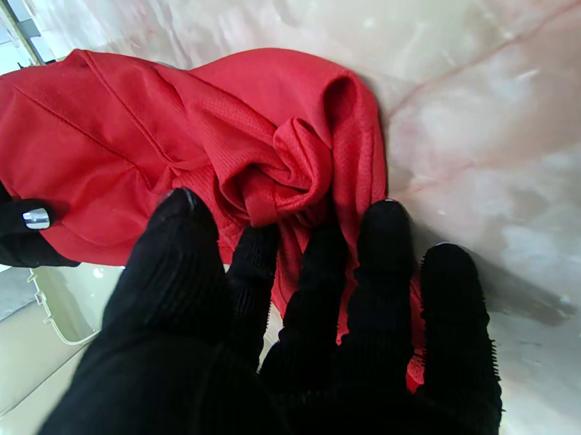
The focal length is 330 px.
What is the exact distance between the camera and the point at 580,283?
9.3 centimetres

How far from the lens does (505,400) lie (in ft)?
0.464

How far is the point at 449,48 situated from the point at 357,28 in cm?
2.9

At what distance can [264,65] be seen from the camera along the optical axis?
0.418 feet

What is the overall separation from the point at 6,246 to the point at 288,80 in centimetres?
26.0

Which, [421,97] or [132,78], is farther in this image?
[132,78]

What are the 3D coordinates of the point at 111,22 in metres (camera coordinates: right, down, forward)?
(-0.145, -0.158, 0.256)

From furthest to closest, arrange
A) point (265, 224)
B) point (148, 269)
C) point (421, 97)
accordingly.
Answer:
point (265, 224)
point (421, 97)
point (148, 269)

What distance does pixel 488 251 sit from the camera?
0.110 meters

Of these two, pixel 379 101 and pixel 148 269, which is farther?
pixel 379 101

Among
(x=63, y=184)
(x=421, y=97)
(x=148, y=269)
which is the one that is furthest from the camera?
(x=63, y=184)

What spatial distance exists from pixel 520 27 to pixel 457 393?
9.3cm

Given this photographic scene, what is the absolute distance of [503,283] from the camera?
0.112 m

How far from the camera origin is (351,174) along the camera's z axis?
0.126 meters

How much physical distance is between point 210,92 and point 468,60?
0.323ft

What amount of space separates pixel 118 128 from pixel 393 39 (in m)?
0.150

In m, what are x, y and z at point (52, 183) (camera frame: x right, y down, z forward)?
(-0.151, -0.022, 0.198)

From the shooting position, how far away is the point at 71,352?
0.538 m

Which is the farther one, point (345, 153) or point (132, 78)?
point (132, 78)

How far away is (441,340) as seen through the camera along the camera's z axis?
0.105 m

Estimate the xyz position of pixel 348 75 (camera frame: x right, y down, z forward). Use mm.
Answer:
(18, -46, 108)

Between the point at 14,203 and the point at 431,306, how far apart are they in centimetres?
25.8

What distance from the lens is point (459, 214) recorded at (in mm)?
111
